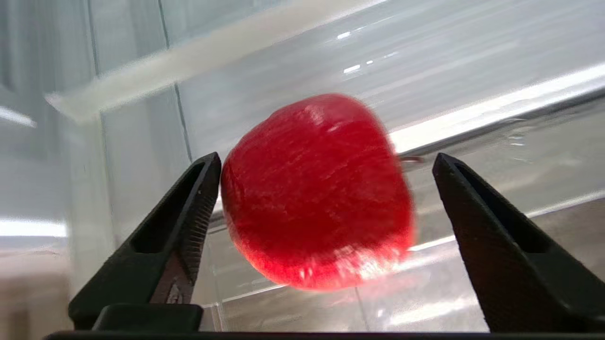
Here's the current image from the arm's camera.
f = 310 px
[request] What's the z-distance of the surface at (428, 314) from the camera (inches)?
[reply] roughly 35.2 inches
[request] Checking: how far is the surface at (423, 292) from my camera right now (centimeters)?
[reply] roughly 90.9 centimeters
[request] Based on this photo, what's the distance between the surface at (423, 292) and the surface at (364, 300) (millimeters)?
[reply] roughly 178 millimeters
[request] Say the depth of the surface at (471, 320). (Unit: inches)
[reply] roughly 34.0 inches
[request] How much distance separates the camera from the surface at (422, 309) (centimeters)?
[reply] roughly 90.0 centimeters
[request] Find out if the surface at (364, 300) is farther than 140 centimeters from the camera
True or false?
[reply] false
